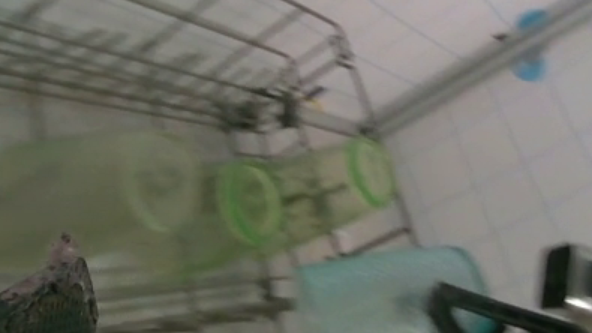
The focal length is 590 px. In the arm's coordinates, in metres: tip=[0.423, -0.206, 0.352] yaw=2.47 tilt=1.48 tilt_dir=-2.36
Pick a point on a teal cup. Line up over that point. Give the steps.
Teal cup: pixel (372, 323)
Going straight down, the gripper lands: below the image
Error right in the image ~ 0.154 m
Error up in the image ~ 0.118 m
Image right, in the arm's axes = (cos(yaw), sin(yaw)) = (cos(2.47), sin(2.47)) = (-0.783, 0.622)
Image up, in the arm's axes = (-sin(yaw), cos(yaw)) = (-0.622, -0.783)
Move = error right * image right + error up * image up = 0.154 * (-0.783, 0.622) + 0.118 * (-0.622, -0.783) = (-0.194, 0.003) m
New position = tip + move = (0.423, -0.206) + (-0.194, 0.003) = (0.229, -0.203) m
Distance to move = sqrt((-0.194)**2 + 0.003**2) = 0.194 m
Lined up before the move (within 0.02 m)? 0.194 >= 0.02, so no
